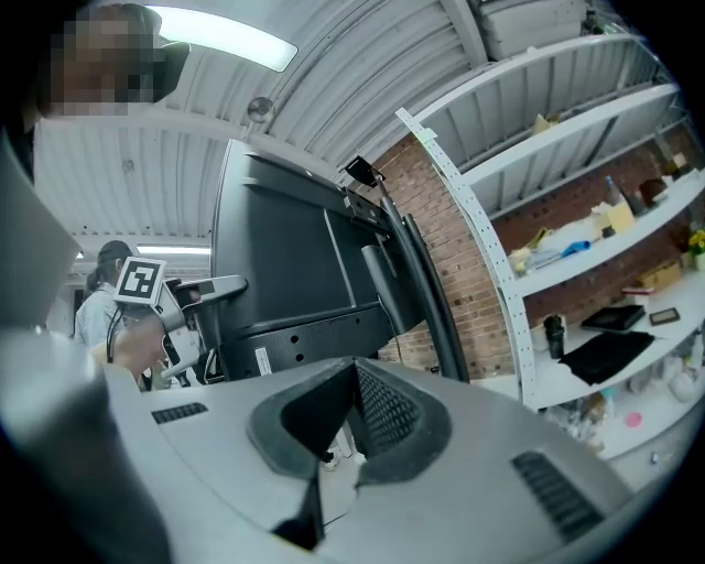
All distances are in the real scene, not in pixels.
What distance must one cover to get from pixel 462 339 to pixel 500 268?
85.3 cm

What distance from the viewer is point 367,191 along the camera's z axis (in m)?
1.628

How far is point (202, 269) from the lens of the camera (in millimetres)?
2949

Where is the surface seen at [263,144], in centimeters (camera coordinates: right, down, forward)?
(-83.9, -125.1, 118.2)

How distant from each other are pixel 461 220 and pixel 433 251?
1.013ft

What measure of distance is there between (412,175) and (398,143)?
1.410 feet

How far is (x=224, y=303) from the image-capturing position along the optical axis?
0.222m

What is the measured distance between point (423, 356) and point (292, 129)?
2432 millimetres

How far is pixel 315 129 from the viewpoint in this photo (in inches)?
52.39

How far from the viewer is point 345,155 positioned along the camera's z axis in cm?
175.5

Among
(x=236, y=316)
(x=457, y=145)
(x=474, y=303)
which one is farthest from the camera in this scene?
(x=474, y=303)

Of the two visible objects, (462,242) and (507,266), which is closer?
(507,266)

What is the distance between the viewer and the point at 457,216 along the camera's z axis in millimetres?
1065

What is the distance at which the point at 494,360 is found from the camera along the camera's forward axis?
0.902m

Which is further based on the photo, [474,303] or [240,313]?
[474,303]

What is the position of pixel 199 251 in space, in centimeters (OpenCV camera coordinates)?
(-238.8, -43.2, 201.6)

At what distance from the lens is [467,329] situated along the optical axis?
1044 millimetres

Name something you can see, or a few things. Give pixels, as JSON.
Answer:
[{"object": "slanted stand pole", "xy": [424, 291]}]
